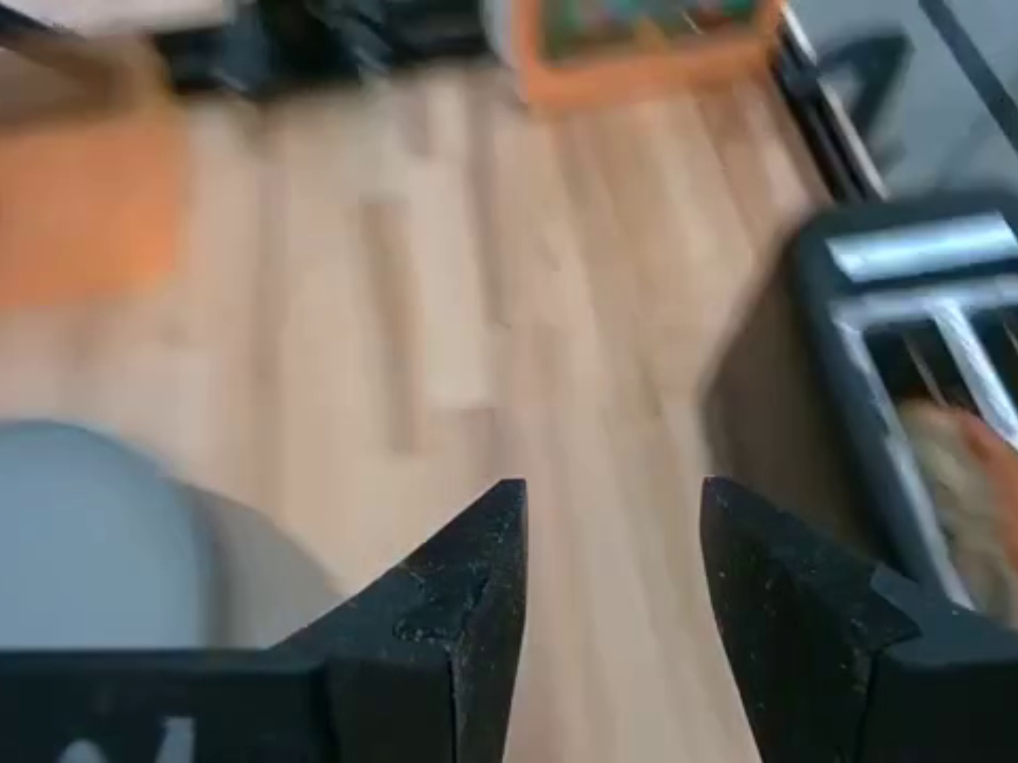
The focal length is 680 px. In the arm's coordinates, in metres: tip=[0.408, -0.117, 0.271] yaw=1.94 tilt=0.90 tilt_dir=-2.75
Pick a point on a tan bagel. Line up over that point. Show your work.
Tan bagel: pixel (989, 511)
Where the gripper would land: (591, 699)
Offset right in the picture ≈ 0.121 m
Offset up in the picture ≈ 0.035 m
Picture right, in the arm's axes = (cos(yaw), sin(yaw)) = (cos(1.94), sin(1.94)) = (-0.361, 0.933)
Picture up, in the arm's axes = (-sin(yaw), cos(yaw)) = (-0.933, -0.361)
Move = offset right × picture right + offset up × picture up = 0.121 × (-0.361, 0.933) + 0.035 × (-0.933, -0.361) = (-0.076, 0.100) m
Target = tip + move = (0.408, -0.117) + (-0.076, 0.100) = (0.332, -0.017) m
Distance to move = √((-0.076)² + 0.100²) = 0.126 m
Lined up before the move (within 0.02 m)? 0.126 ≥ 0.02, so no
